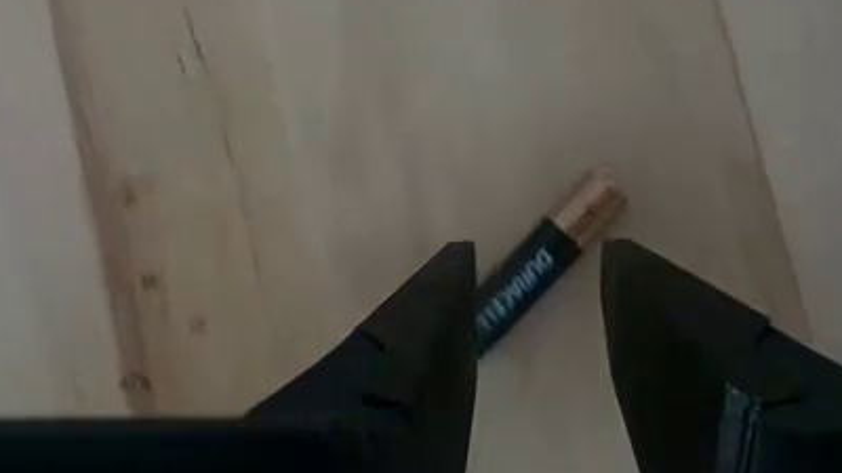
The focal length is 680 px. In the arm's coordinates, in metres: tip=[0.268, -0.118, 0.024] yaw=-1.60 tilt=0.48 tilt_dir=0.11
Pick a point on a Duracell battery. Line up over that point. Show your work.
Duracell battery: pixel (527, 274)
Going straight down, the gripper lands at: (529, 268)
Error right in the image ≈ 0.000 m
Error up in the image ≈ -0.001 m
Image right, in the arm's axes = (cos(yaw), sin(yaw)) = (cos(-1.60), sin(-1.60)) = (-0.029, -1.000)
Image up, in the arm's axes = (-sin(yaw), cos(yaw)) = (1.000, -0.029)
Move = error right * image right + error up * image up = 0.000 * (-0.029, -1.000) + (-0.001) * (1.000, -0.029) = (-0.001, 0.000) m
Target = tip + move = (0.268, -0.118) + (-0.001, 0.000) = (0.267, -0.118) m
Distance to move = sqrt((-0.001)^2 + 0.000^2) = 0.001 m
Lined up before the move (within 0.02 m)? 0.001 < 0.02, so yes
